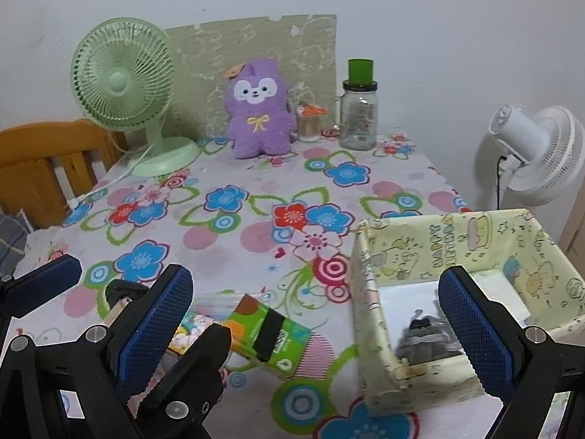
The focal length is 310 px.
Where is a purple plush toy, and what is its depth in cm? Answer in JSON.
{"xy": [259, 125], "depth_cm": 60.6}
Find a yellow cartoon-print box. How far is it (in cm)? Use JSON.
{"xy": [411, 249], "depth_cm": 28.9}
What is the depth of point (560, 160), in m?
0.57
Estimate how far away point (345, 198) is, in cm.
49.2
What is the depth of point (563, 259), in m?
0.21
